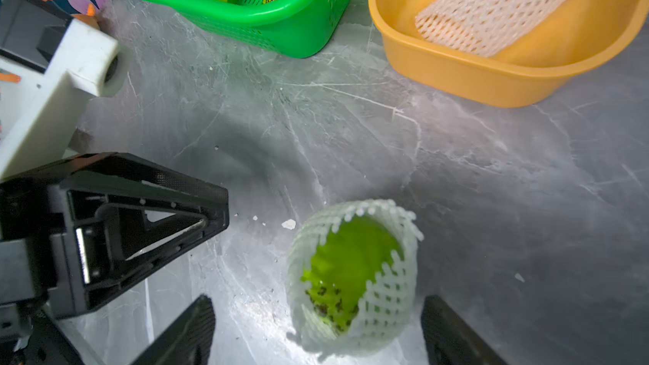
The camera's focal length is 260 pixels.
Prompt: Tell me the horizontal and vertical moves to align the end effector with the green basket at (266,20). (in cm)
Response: Left 3.4 cm and up 9.0 cm.

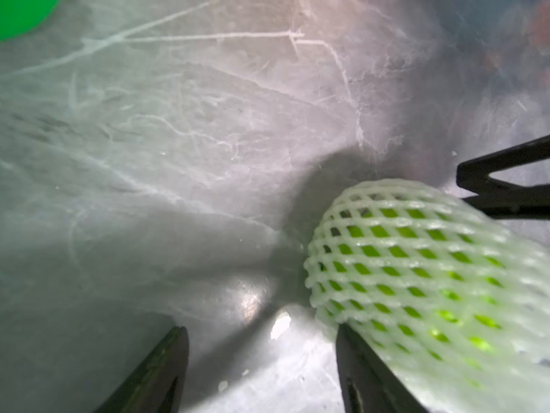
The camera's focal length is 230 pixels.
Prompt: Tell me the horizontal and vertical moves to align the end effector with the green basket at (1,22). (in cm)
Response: Left 8.1 cm and up 10.4 cm.

